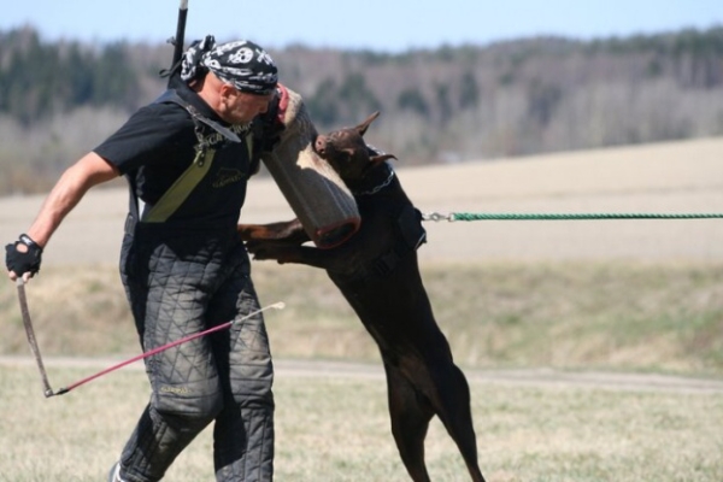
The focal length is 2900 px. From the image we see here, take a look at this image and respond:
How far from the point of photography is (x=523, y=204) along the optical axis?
61.7m

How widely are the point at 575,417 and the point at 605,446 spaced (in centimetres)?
283

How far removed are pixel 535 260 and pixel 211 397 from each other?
113 ft

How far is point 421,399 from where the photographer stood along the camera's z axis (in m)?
14.2

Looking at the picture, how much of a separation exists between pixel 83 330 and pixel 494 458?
22405mm

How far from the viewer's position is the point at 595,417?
21.4 m

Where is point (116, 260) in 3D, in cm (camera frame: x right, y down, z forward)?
(-406, 33, 4806)

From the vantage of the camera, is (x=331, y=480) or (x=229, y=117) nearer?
(x=229, y=117)

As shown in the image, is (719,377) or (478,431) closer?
(478,431)

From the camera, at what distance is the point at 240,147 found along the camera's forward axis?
1147 centimetres

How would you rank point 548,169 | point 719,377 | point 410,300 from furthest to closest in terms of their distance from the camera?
point 548,169, point 719,377, point 410,300

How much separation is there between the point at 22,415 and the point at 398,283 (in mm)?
7269

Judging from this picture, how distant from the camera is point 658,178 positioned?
6894 centimetres

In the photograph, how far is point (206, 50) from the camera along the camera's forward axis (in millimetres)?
11437

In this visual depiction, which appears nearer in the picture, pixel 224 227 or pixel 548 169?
pixel 224 227

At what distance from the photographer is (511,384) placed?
2623cm

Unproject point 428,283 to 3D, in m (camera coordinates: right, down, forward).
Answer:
(1.00, 0.64, 43.31)

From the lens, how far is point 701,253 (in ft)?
149

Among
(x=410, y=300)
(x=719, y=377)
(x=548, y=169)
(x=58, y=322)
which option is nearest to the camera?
(x=410, y=300)

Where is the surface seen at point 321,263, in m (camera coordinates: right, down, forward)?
(-0.19, 0.11, 13.91)

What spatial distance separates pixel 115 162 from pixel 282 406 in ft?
38.8

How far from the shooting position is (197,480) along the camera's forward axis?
1568 centimetres

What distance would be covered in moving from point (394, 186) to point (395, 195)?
0.05 m
